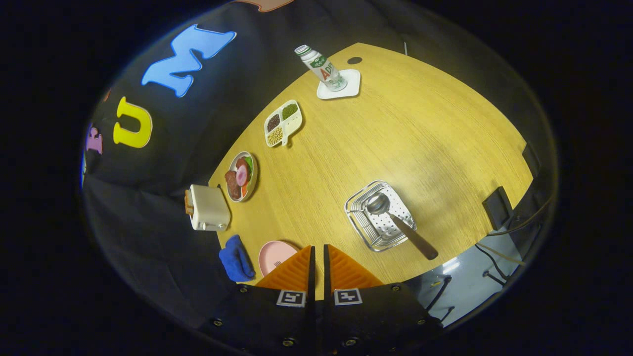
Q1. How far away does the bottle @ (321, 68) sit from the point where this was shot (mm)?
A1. 316 millimetres

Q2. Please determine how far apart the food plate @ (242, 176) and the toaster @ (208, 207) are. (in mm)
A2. 208 millimetres

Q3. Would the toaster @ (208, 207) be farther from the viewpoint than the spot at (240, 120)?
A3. No

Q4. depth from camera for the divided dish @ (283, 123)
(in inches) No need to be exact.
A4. 19 inches

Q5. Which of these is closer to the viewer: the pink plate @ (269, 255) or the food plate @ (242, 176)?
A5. The pink plate

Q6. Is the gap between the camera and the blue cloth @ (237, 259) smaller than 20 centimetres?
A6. No

